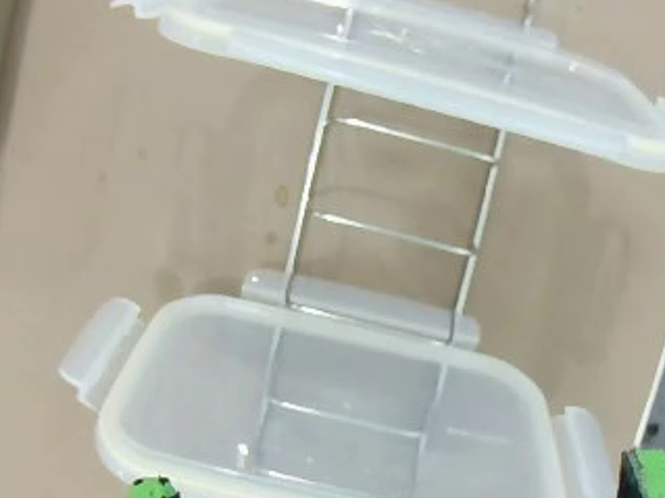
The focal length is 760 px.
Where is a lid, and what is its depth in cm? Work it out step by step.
Position in the image: (274, 411)
Opposite edges: (115, 380), (560, 481)
Size in the image = √((560 − 115)² + (481 − 380)²) = 456 px
True size ≈ 18.4 cm
Distance = focal length × true size / size in the image = 760 × 18.4 / 456 = 30.7 cm
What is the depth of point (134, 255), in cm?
38.6
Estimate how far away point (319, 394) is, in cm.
32.3
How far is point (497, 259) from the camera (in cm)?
39.6
